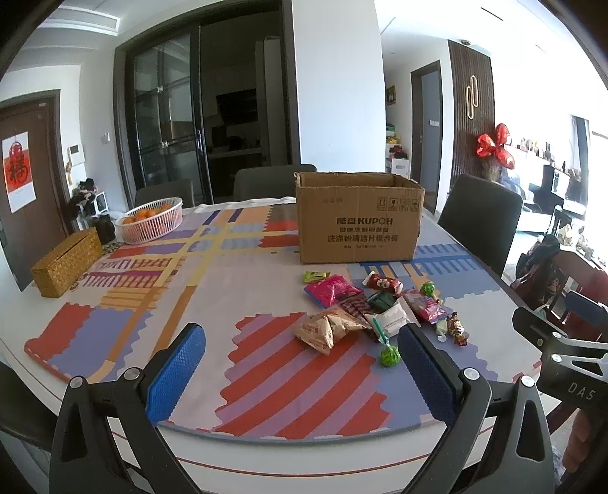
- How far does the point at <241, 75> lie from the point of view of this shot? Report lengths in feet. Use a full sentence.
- The estimated depth of the point at <241, 75> from the camera is 8.6 feet.
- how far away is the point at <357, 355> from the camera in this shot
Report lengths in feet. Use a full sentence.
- From the viewpoint of this photo, the point at <357, 355> is 0.9 feet away.
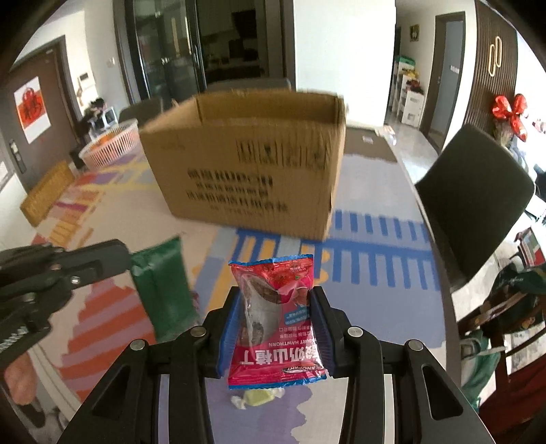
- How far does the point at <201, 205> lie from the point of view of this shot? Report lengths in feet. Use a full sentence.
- The estimated depth of the point at <201, 205> from the camera is 0.8 feet.
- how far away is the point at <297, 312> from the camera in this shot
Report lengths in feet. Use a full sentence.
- From the viewpoint of this photo, the point at <297, 312> is 0.4 feet away.
